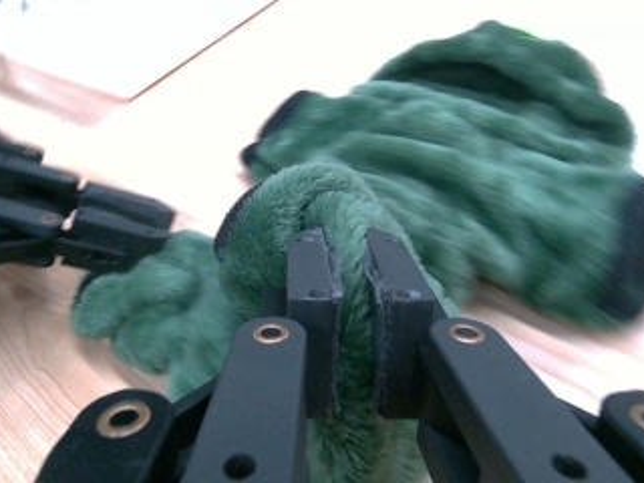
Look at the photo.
Estimate, in the real 3D scene, the distance from pixel (475, 216) to pixel (115, 25). Use millimeters.

353 mm

Can you tell me which is farther away, pixel (439, 457) or the garment near (488, 151)?

the garment near (488, 151)

In terms of depth, which comes first from the camera: pixel (89, 260) or pixel (355, 31)?

pixel (89, 260)

